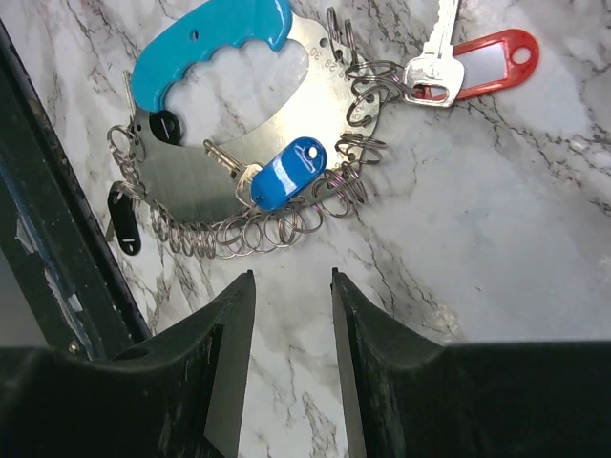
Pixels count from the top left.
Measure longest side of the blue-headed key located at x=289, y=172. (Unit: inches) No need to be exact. 2 inches
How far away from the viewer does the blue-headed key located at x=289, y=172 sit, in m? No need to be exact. 0.20 meters
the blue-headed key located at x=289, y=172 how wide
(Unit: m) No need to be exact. 0.02 meters
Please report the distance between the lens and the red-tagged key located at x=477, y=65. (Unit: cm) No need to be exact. 15 centimeters
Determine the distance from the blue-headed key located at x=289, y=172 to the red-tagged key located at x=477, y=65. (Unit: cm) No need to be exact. 10 centimeters
